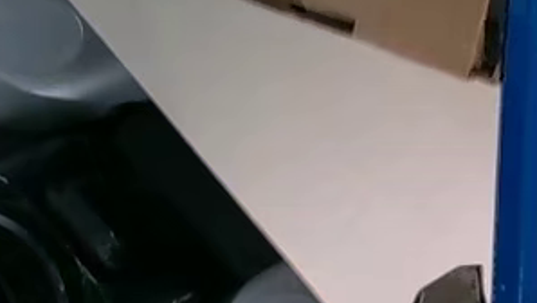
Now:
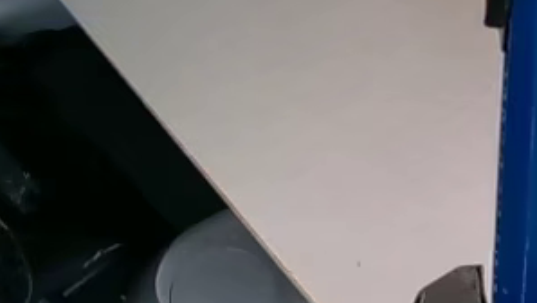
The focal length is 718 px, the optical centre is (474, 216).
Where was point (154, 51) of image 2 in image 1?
[221, 126]
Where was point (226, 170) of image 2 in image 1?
[283, 228]
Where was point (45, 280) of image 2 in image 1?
out of view
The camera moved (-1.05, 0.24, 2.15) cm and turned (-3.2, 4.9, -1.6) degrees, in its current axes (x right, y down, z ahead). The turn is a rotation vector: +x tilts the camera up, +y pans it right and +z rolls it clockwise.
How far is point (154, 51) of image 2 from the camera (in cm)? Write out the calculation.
Match in image 1: (221, 126)
Lens distortion: small
Without the rotation = (221, 126) rotated by (3.2, -4.9, 1.6) degrees = (150, 73)
Shift in y = 73 - 51 = 22 px
Pixels from centre = 73 - 216 = -143 px
Depth = (focal length · move down - pixels from centre · move ahead) / shift = (718 · 0.24 - (-143) · 2.15) / 22 = (172.32 - (-307.45)) / 22 = 479.77 / 22 = 21.8 cm
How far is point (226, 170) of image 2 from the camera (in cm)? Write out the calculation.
Match in image 1: (283, 228)
Lens distortion: small
Without the rotation = (283, 228) rotated by (3.2, -4.9, 1.6) degrees = (216, 181)
Shift in y = 181 - 170 = 11 px
Pixels from centre = 181 - 216 = -35 px
Depth = (focal length · move down - pixels from centre · move ahead) / shift = (718 · 0.24 - (-35) · 2.15) / 11 = (172.32 - (-75.25)) / 11 = 247.57 / 11 = 22.5 cm
